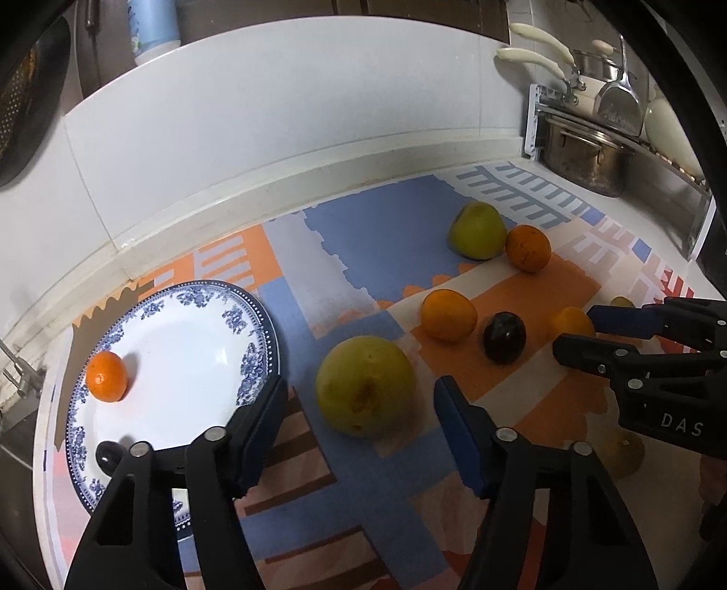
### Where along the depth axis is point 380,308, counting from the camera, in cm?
19.1

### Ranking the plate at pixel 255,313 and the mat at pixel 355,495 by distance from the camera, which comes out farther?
plate

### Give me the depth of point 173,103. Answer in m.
0.183

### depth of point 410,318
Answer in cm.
18.3

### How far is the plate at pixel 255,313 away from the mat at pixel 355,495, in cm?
13.2

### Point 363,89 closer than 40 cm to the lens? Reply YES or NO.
YES.

